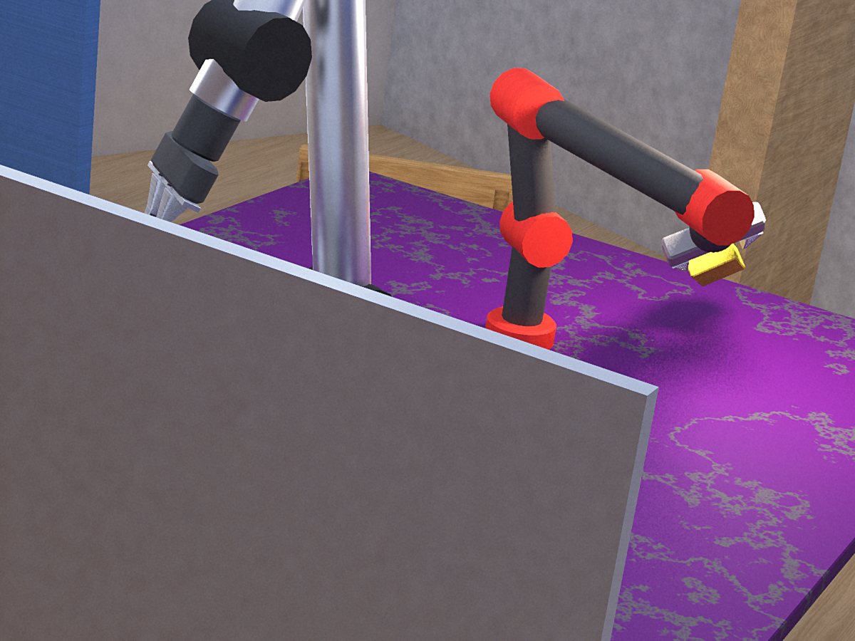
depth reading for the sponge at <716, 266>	2.53 meters
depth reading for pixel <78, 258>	1.47 meters
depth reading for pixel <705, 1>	5.47 meters
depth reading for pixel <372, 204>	2.97 meters
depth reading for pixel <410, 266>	2.73 meters
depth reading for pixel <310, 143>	2.06 meters
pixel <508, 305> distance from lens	2.47 meters
